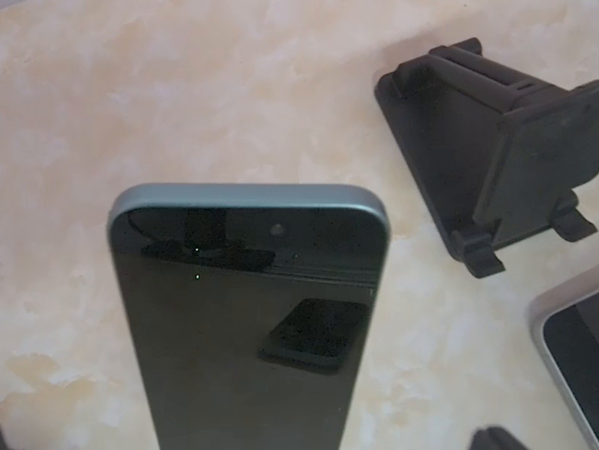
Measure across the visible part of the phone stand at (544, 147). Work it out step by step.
True size ~ 9.7 cm
Edge pixels: (506, 66), (586, 237)
Size in the image = sqrt((586 - 506)**2 + (237 - 66)**2) = 189 px
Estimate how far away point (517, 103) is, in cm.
21.7
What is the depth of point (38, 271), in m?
0.280
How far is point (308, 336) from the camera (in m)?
0.143
